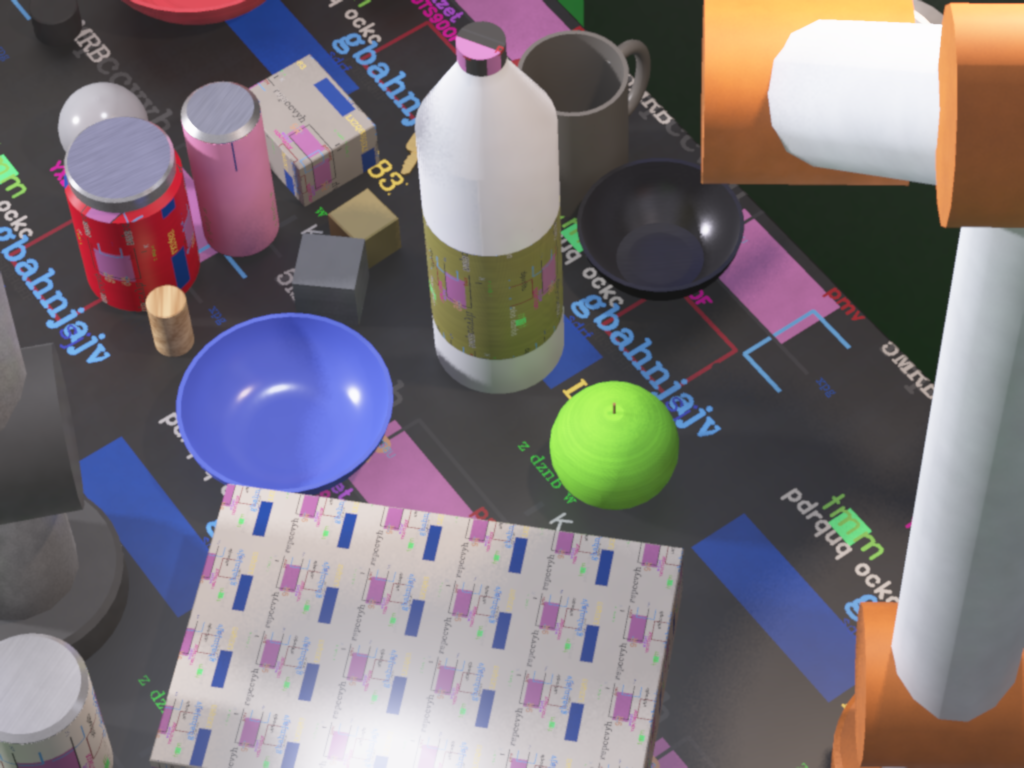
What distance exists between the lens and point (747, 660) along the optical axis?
1.90 metres

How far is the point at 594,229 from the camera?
6.796 feet

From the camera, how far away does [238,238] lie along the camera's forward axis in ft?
6.80

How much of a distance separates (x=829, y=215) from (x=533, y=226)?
0.69 m

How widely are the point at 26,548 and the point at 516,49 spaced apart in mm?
580

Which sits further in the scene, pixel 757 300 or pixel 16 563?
pixel 757 300

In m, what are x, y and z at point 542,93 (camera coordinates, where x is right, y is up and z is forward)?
(0.019, 0.179, 1.854)

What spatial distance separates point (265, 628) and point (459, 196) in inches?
11.54

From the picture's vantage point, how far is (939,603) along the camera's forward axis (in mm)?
1602

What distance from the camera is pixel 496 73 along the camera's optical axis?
1.80 meters

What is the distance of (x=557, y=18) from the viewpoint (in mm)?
2210

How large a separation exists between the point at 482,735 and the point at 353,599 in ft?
0.41

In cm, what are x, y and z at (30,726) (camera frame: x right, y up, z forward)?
(-28.3, -20.1, 176.9)

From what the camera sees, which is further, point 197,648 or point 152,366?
point 152,366

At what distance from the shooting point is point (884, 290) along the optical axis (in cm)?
251.1

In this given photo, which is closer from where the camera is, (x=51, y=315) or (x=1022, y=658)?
(x=1022, y=658)

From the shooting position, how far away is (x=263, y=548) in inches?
74.64
